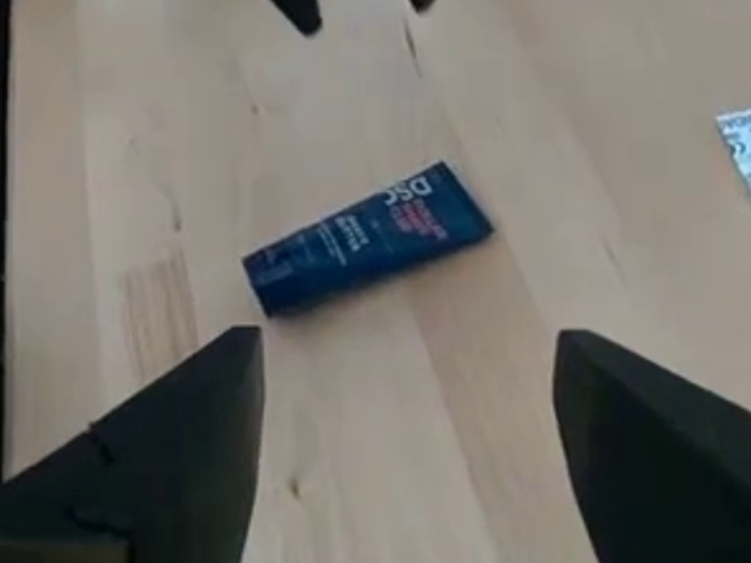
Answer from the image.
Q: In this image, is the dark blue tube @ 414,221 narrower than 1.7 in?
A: Yes
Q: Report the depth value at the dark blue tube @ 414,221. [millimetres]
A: Approx. 354 mm
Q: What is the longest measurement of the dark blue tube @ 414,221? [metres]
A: Approx. 0.100 m
